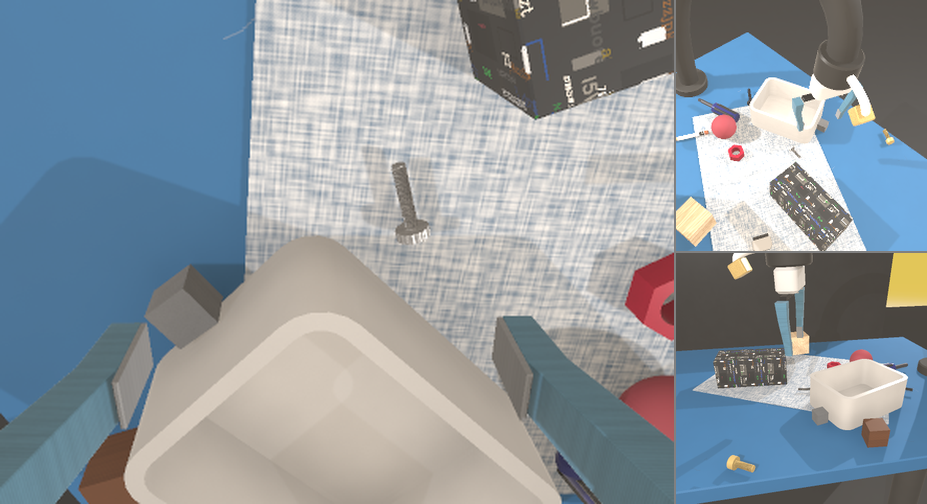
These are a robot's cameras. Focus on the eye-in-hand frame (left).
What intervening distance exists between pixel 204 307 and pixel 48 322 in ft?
0.257

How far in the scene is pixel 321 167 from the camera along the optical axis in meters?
0.247

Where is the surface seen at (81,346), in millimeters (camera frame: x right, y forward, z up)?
(-118, 279, -44)

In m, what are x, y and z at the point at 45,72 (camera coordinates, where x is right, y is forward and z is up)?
(-0.108, 0.224, 0.067)

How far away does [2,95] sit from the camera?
22.6 cm

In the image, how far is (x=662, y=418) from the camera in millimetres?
272

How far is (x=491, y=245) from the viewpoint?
26.9 cm

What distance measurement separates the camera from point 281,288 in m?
0.230

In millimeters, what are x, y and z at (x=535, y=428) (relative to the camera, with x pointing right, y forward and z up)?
(105, 321, -94)

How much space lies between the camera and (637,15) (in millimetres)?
166

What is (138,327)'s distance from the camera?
13.6 centimetres

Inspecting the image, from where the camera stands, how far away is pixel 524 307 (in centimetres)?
28.5

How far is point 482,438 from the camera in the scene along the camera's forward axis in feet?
0.778
